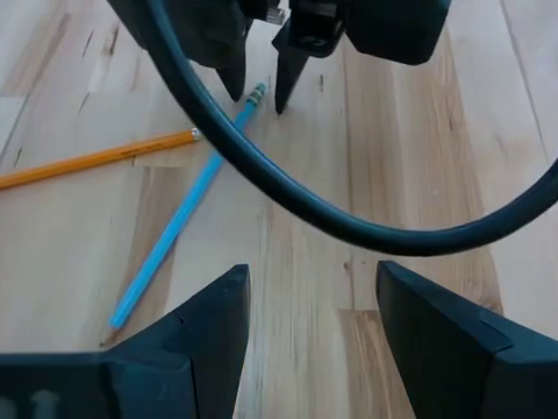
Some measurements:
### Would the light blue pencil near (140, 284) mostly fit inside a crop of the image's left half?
Yes

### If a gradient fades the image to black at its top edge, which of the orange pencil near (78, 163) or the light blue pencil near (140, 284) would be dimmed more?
The orange pencil

